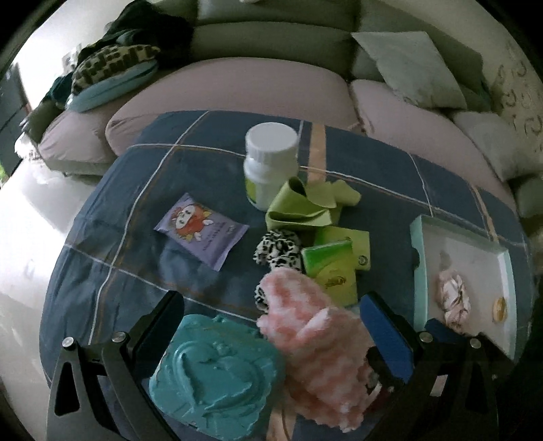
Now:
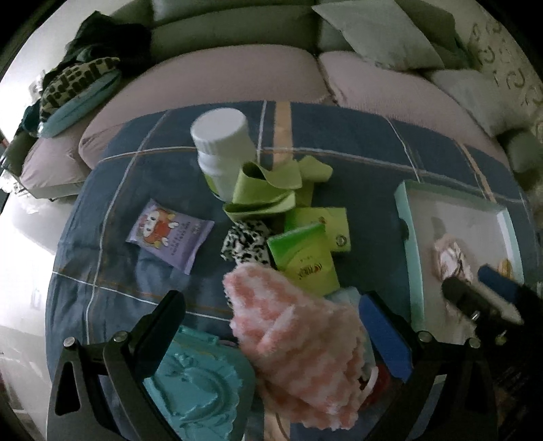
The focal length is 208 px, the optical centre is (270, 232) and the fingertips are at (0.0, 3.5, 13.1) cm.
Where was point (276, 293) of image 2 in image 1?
[309, 296]
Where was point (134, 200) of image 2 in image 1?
[168, 190]
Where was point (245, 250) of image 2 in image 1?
[281, 256]
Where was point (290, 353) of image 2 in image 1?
[317, 351]
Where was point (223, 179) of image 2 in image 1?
[266, 188]
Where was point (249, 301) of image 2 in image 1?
[286, 301]
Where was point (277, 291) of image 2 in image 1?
[310, 295]
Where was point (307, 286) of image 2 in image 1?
[333, 295]
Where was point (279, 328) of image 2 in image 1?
[314, 327]
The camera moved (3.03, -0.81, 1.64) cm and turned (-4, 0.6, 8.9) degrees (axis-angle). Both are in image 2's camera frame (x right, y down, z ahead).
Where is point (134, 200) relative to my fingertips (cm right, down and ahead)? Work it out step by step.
Match in image 1: (168, 190)
Lens distortion: too large to triangulate
Depth ≈ 22.6 cm
Right of the camera ≈ -17.7 cm
Down from the camera ≈ -4.2 cm
From the fingertips = (right, down, depth) − fingertips = (-17.7, -4.2, 22.6) − (0.0, 3.5, 13.1) = (-17.7, -7.7, 9.5) cm
If I closed now, would that point be between the fingertips? no
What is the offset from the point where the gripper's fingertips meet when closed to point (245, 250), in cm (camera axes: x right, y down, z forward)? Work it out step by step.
Match in image 1: (281, 256)
Lens distortion: small
Corrected for the turn = (281, 256) rotated by (4, -0.6, -8.9) degrees = (281, 240)
Disparity in x = 281 − 245 = 36 px
Pixels from centre = 281 − 270 = 11 px
Depth = (focal length × move right − pixels from centre × move ahead) ÷ disparity = (208 × 3.03 − 11 × 1.64) ÷ 36 = (630.24 − 18.04) ÷ 36 = 612.2 ÷ 36 = 17.0 cm
Right of the camera = (x − centre x) × depth ÷ focal length = (245 − 270) × 17.0 ÷ 208 = -2.0 cm
Down from the camera = (y − centre y) × depth ÷ focal length = (250 − 232) × 17.0 ÷ 208 = 1.5 cm
From the fingertips = (right, down, depth) − fingertips = (-2.0, 1.5, 17.0) − (0.0, 3.5, 13.1) = (-2.0, -2.0, 3.9) cm
If I closed now, would that point be between the fingertips? no
